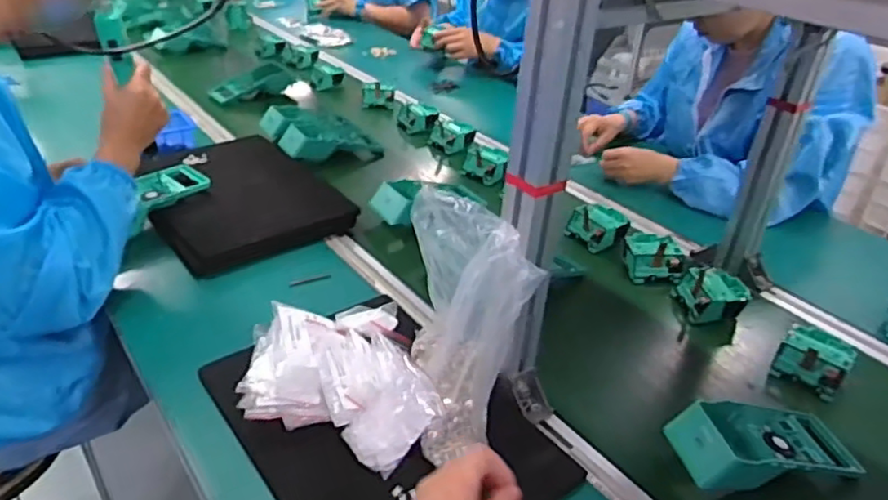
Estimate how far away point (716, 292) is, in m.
0.844
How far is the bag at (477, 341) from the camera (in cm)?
61.6
